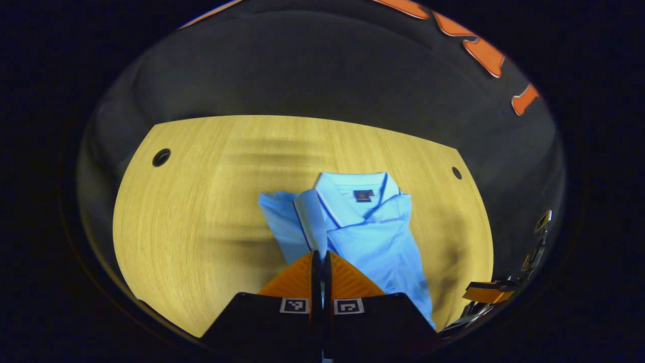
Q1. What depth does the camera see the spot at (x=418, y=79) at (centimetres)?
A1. 24.1 centimeters

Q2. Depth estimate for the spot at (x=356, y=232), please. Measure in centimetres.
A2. 23.0 centimeters

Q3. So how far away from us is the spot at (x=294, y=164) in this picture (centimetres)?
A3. 29.8 centimeters

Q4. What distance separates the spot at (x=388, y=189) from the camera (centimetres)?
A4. 29.0 centimeters

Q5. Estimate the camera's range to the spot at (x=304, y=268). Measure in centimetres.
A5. 11.0 centimeters

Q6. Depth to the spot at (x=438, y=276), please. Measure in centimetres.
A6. 21.2 centimeters

